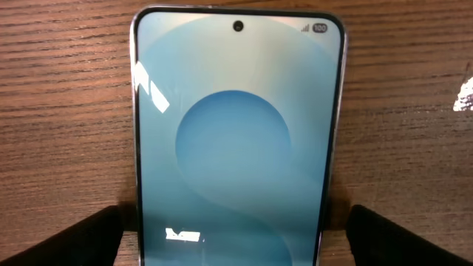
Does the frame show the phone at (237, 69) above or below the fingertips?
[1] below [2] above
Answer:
2
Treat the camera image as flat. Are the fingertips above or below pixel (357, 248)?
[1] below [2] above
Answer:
2
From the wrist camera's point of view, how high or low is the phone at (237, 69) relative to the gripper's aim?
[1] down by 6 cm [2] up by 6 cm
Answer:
2
